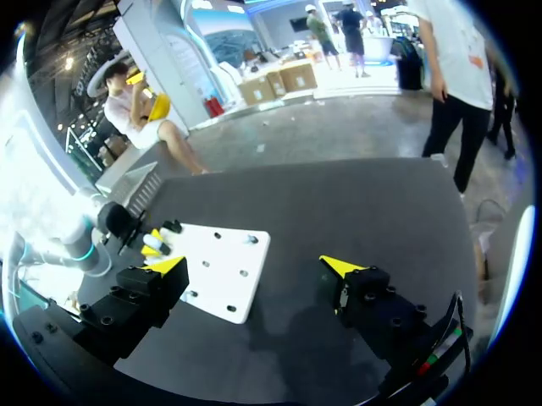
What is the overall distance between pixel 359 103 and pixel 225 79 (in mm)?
2315

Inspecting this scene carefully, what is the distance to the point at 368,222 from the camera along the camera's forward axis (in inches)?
9.62

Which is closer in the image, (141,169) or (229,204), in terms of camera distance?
(229,204)

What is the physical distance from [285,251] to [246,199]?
0.156m

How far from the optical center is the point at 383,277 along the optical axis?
66mm

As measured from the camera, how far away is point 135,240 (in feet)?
1.143

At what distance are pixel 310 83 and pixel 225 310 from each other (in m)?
3.112

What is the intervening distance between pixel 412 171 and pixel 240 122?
2815 mm

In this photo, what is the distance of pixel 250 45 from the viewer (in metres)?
2.953

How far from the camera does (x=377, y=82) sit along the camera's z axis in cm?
188.8

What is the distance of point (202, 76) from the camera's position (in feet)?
9.213

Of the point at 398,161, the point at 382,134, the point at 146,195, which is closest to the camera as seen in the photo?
the point at 398,161

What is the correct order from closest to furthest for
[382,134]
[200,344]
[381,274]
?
[381,274] → [200,344] → [382,134]

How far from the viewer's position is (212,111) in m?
3.191

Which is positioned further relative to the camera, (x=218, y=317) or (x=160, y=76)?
(x=160, y=76)

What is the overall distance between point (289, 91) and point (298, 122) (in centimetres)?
104.0

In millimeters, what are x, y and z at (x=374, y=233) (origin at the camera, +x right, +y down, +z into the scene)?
(173, 55, 229)

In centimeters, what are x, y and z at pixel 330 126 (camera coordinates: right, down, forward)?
(76.2, -77.4, 174.1)

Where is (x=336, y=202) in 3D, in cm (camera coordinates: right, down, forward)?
(13.3, 0.9, 29.4)

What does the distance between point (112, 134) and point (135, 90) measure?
3.563 m

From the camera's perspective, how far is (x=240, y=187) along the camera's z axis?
418mm

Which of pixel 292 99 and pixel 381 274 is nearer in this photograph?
pixel 381 274

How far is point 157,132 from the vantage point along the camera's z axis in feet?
3.443
